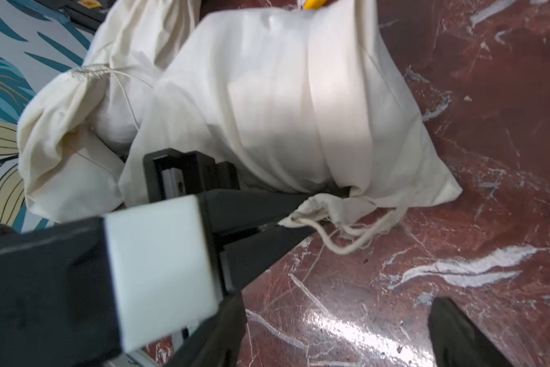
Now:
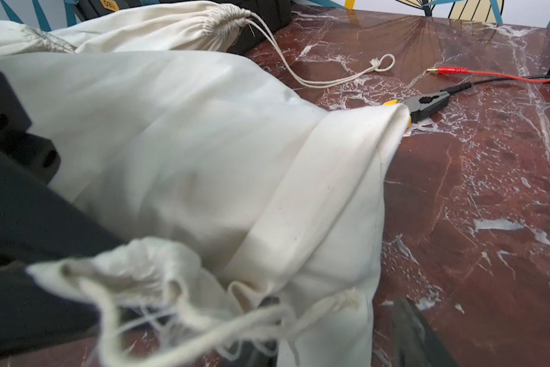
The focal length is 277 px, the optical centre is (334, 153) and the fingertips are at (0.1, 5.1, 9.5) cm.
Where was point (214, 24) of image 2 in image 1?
out of view
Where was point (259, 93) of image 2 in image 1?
[245, 42]
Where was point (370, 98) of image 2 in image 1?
out of view
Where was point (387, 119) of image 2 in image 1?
[352, 8]
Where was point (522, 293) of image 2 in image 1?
[519, 60]
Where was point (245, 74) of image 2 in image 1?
[226, 34]
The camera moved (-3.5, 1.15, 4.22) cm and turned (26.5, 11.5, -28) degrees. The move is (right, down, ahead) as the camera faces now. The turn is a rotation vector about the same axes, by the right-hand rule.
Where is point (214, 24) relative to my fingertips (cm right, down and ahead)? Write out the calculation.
Match in image 1: out of view, so can't triangulate
Depth ≈ 26.5 cm
Right of the camera ≈ -11.4 cm
Down from the camera ≈ -11.4 cm
From the fingertips = (right, down, depth) − fingertips = (-11.4, -11.4, 26.5) − (0.1, 5.1, 9.5) = (-11.5, -16.5, 17.0) cm
Between the fingers? no
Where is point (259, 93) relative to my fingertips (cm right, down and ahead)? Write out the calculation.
Match in image 1: (245, 42)
Lens distortion: small, but non-square pixels can throw off triangulation
Depth ≈ 17.4 cm
Right of the camera ≈ -4.7 cm
Down from the camera ≈ -3.5 cm
From the fingertips = (right, down, depth) − fingertips = (-4.7, -3.5, 17.4) − (0.1, 5.1, 9.5) = (-4.8, -8.6, 7.9) cm
Between the fingers? no
